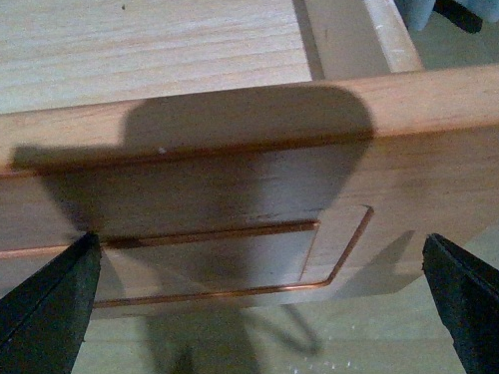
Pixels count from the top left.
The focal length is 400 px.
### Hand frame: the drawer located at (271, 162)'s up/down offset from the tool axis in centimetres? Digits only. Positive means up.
+3.2

